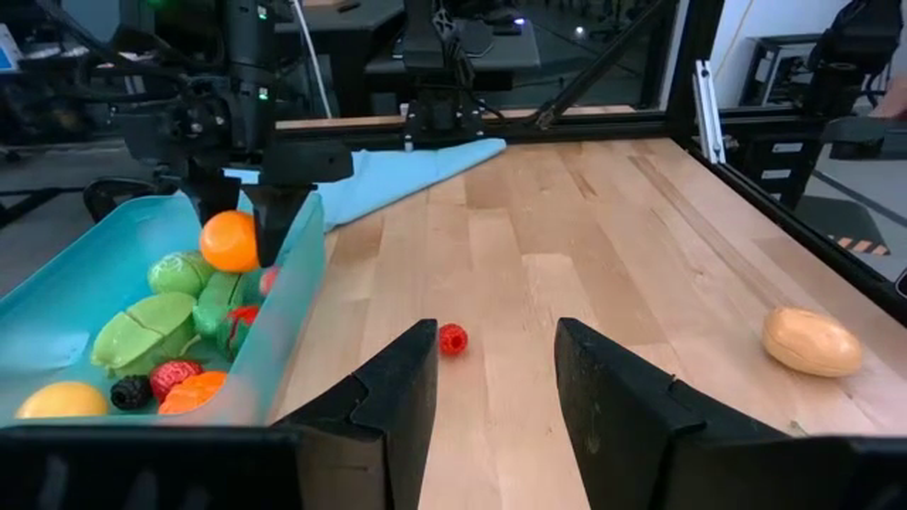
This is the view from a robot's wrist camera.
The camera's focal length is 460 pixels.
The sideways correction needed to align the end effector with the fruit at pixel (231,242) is 19 cm to the left.
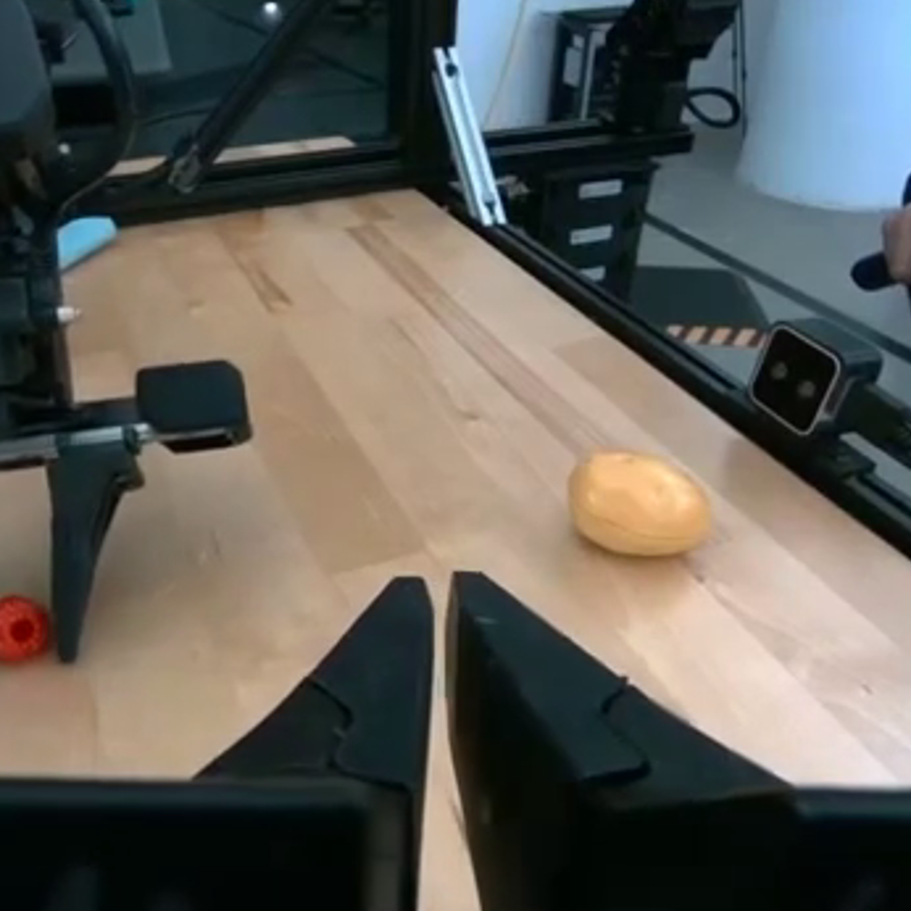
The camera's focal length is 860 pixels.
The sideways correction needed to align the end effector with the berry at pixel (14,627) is 14 cm to the left.
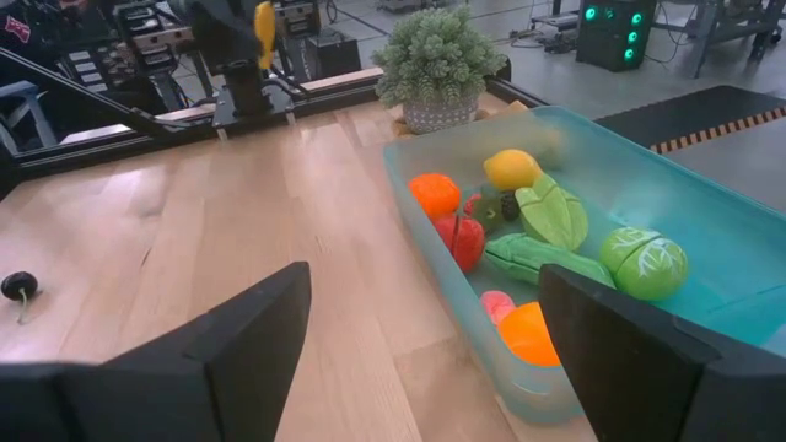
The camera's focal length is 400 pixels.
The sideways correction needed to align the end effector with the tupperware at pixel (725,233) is 21 cm to the right.
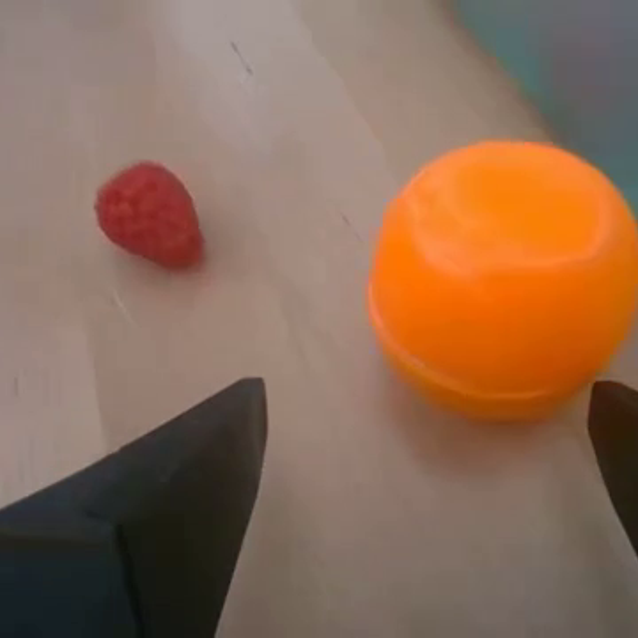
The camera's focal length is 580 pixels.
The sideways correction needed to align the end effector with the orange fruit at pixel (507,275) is 1 cm to the right.
